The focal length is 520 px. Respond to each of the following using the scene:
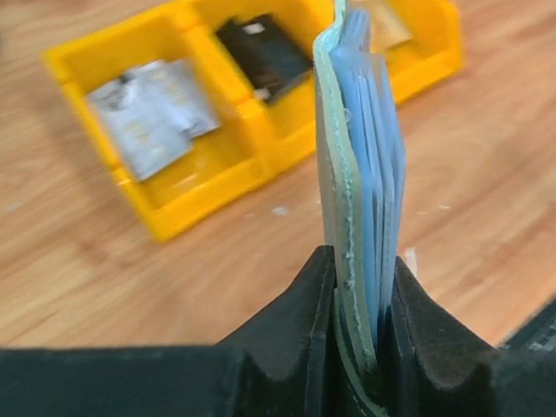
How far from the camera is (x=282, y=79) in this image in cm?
52.4

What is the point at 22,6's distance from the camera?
1.872 feet

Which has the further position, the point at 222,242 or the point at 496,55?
the point at 496,55

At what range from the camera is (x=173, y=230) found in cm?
45.9

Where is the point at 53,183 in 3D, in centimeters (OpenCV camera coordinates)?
(-19.8, -2.3, 50.5)

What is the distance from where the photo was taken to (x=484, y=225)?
0.503 metres

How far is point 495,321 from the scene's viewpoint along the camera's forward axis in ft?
1.538

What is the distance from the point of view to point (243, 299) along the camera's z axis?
471 mm

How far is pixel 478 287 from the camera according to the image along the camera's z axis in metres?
0.480

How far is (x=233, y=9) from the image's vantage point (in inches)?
20.70

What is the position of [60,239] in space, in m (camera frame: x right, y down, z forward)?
(-0.184, 0.027, 0.486)

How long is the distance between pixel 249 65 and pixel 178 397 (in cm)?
51.0

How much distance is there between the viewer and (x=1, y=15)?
22.30 inches

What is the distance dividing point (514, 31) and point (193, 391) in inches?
26.51

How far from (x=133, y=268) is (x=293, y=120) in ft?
0.675

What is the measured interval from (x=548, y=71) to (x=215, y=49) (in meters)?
0.393

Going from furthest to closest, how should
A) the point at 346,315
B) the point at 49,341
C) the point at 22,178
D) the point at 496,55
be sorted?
the point at 496,55 → the point at 22,178 → the point at 49,341 → the point at 346,315

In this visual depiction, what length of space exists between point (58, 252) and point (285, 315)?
0.427 metres

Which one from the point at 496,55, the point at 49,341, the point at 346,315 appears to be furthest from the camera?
the point at 496,55

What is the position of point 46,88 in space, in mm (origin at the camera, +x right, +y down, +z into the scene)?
(-219, -116, 539)

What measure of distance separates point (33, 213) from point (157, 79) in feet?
0.531

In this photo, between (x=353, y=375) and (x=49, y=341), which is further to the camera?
(x=49, y=341)
